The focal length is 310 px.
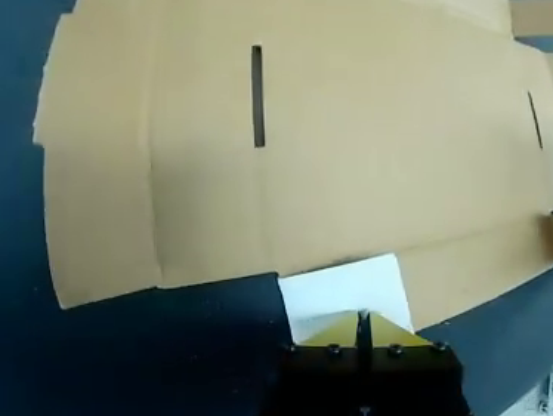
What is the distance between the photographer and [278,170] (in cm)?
11.8

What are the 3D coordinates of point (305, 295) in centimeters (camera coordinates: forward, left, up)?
(11.4, -1.0, -3.3)

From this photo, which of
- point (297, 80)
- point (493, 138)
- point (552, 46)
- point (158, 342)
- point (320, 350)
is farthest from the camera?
point (552, 46)

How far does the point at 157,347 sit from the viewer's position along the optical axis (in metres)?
0.103

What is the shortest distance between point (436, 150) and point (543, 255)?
113 mm

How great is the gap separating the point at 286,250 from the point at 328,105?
0.204 feet

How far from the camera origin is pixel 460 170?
13.7cm

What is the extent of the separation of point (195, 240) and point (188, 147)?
0.034 metres

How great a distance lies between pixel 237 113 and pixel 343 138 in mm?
45

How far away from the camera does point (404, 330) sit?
0.294ft

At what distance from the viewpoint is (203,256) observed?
0.109 m

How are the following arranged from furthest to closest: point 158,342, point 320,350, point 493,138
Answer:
point 493,138 → point 158,342 → point 320,350

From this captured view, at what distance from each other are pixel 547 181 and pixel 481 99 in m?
0.083

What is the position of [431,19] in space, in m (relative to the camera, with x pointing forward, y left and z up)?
(0.145, -0.085, 0.115)

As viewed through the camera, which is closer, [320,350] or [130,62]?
[320,350]

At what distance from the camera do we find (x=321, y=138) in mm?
123

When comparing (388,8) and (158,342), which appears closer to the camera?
(158,342)

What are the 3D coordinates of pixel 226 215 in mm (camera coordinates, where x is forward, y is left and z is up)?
(113, 18, -3)

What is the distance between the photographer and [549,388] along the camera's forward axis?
969 mm

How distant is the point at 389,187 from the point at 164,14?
0.129 meters

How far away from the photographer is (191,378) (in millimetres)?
104

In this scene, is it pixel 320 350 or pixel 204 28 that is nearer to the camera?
pixel 320 350

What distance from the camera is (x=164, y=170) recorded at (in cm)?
11.0
